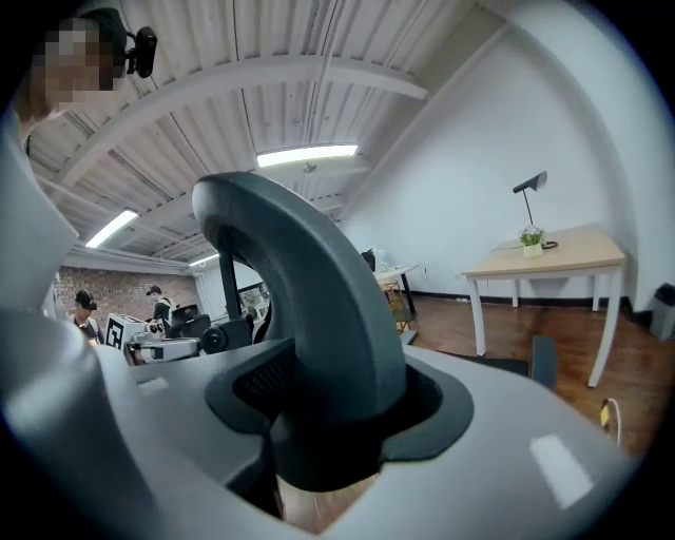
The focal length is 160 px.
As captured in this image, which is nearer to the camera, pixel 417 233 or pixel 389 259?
pixel 417 233

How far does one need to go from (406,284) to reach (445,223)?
1.012 m

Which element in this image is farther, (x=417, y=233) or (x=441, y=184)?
(x=417, y=233)

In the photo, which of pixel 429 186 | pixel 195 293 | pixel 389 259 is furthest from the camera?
pixel 195 293

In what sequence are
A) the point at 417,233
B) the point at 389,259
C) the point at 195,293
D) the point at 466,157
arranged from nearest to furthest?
the point at 466,157 < the point at 417,233 < the point at 389,259 < the point at 195,293

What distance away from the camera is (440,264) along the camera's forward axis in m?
2.169

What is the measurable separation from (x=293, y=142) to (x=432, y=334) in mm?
2991

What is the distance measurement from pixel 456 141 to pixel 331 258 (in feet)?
7.456

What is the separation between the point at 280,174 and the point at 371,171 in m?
1.641

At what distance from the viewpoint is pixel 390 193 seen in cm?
263.4

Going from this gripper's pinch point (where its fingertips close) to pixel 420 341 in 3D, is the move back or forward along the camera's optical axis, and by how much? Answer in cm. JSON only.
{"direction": "forward", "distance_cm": 138.7}

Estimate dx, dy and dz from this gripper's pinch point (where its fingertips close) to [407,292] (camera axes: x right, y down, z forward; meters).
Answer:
(1.003, 0.359, 2.128)

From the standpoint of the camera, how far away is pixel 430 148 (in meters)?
1.617

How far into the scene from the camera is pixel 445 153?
1480 millimetres

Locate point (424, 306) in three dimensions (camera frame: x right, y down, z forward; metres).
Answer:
(1.327, 0.655, 2.301)

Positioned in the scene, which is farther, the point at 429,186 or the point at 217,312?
the point at 217,312

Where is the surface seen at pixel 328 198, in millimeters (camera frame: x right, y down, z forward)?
(-310, -1773, 4099)

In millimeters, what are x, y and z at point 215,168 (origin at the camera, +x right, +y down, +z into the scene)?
(-1729, -1344, 1684)

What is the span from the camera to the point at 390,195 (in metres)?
2.653

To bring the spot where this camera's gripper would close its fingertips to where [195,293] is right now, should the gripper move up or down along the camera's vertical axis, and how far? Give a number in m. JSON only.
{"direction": "down", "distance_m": 0.830}

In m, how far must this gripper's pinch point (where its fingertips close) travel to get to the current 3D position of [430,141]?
2.474

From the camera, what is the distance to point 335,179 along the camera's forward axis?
10.947 ft

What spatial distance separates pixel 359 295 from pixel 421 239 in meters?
2.669

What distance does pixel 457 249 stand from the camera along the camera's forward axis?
1.828 m

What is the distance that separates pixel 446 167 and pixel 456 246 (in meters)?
1.012

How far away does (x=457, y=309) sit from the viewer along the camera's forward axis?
5.810 ft

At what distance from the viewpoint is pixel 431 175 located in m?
1.794
